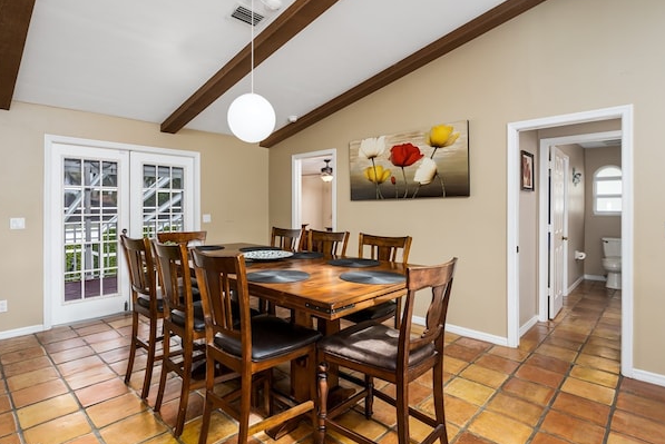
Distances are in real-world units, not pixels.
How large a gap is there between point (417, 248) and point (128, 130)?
11.6 feet

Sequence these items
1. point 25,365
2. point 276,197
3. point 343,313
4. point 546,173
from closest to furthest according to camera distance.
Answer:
point 343,313 < point 25,365 < point 546,173 < point 276,197

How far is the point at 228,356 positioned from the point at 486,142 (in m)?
2.90

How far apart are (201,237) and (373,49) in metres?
2.55

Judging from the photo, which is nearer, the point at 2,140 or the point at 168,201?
the point at 2,140

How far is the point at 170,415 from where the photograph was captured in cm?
214

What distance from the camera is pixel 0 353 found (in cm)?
302

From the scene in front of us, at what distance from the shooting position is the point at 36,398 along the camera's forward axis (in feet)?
7.52

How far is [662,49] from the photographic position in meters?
2.57

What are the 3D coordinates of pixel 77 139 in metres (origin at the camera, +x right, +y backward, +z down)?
(-2.70, -3.74, -0.87)

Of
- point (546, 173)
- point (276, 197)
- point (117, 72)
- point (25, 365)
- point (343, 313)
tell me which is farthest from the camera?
point (276, 197)

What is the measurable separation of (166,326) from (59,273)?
7.86ft

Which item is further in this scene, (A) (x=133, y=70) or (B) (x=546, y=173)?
(B) (x=546, y=173)

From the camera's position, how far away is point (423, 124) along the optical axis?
3.75m

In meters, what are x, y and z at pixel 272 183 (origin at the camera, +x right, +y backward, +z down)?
(-0.93, -5.53, -0.60)

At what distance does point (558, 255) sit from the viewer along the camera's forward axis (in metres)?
4.40

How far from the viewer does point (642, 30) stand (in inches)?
104

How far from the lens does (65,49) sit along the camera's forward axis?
2.84m

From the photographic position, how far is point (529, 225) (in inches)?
148

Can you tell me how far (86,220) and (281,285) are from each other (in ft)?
10.6

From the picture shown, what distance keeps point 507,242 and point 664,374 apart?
1.36 metres

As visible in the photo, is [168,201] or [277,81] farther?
[168,201]

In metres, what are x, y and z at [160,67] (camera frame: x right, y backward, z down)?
(-1.58, -3.28, -1.42)
